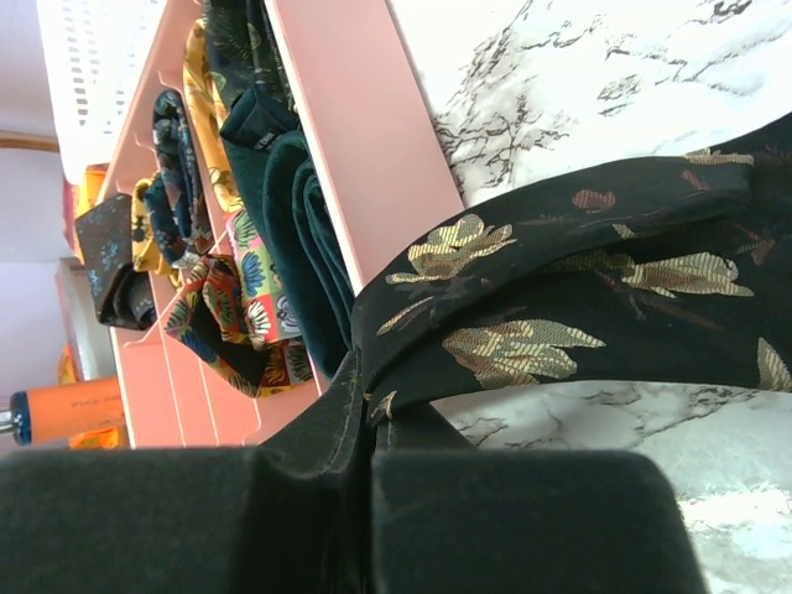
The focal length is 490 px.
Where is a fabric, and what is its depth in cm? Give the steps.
Location: (207, 318)
Opposite edges: (187, 281), (280, 391)
Apparent size = √((280 − 187)² + (391 − 281)²) = 144 px
True size ≈ 7.0 cm
Depth = focal length × true size ÷ apparent size = 490 × 7.0 ÷ 144 = 23.8 cm
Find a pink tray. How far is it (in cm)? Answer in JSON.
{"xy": [386, 180], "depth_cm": 17.7}
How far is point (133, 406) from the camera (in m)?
0.337
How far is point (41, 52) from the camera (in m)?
0.513
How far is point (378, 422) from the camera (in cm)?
9.2
